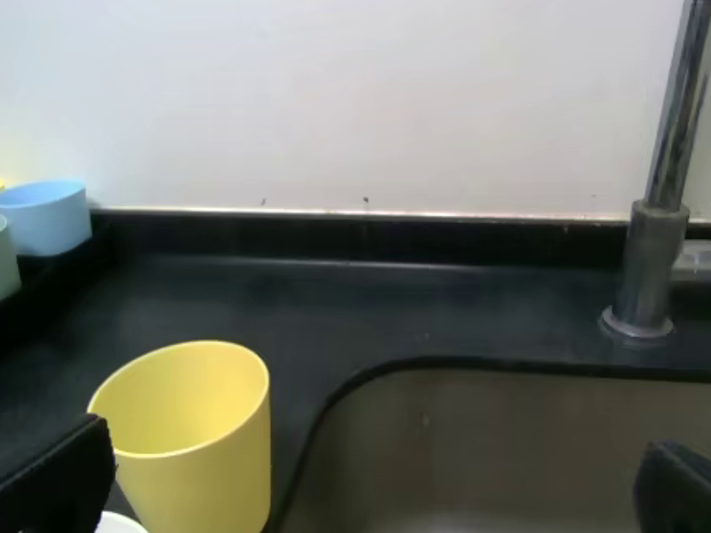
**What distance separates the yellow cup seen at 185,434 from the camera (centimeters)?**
28.1 centimeters

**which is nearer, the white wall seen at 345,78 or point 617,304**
point 617,304

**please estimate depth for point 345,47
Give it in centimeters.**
44.8 centimeters

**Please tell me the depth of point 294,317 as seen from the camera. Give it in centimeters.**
42.8 centimeters

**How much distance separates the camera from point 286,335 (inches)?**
16.1 inches

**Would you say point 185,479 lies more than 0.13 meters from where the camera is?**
yes

